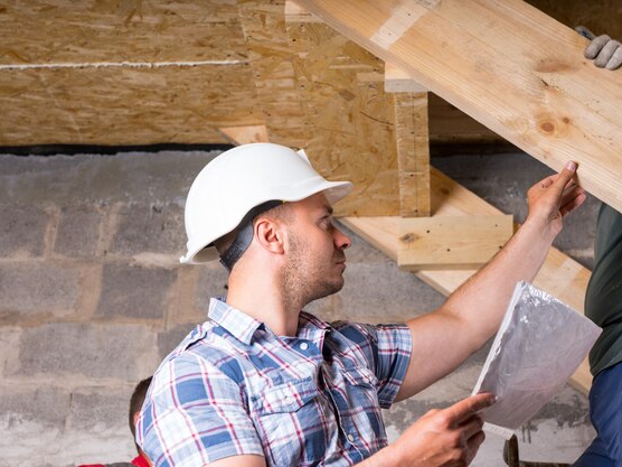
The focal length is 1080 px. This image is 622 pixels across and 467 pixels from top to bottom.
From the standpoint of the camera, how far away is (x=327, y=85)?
3148 millimetres

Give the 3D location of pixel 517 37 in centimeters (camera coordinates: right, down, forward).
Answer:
(44, -41, 228)

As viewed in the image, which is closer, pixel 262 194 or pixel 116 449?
pixel 262 194

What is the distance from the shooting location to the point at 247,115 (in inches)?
152

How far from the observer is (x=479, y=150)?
4.02 metres

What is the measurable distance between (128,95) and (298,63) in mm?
898

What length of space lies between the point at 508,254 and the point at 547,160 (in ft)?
1.42

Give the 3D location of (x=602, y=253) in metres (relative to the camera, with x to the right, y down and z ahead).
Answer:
(0.75, 0.05, 2.79)

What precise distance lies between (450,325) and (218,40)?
4.35 feet

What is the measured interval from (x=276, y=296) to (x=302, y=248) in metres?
0.13

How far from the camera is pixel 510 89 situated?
2.23 metres

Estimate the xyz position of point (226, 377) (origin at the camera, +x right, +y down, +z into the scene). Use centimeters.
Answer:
(-18, 30, 227)

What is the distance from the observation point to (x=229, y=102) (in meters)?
3.77

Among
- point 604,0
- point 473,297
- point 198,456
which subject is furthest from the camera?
point 604,0

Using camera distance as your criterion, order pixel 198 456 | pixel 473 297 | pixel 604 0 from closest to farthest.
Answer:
pixel 198 456 < pixel 473 297 < pixel 604 0

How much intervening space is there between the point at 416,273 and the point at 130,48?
49.4 inches

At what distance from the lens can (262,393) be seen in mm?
2295

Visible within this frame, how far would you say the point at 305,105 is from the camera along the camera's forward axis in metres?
3.23

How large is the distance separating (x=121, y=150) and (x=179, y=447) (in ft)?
7.05

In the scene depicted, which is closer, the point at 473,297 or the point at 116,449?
the point at 473,297

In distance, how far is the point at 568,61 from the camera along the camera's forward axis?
2.25 m

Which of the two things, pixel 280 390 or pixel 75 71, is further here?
pixel 75 71

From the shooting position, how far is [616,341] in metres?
2.61
